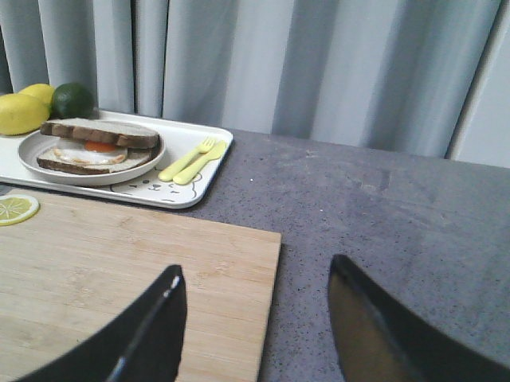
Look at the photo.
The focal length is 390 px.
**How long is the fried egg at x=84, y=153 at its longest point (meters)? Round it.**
0.10

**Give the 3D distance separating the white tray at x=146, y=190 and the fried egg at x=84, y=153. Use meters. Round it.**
0.10

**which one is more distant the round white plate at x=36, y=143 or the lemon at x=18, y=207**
round white plate

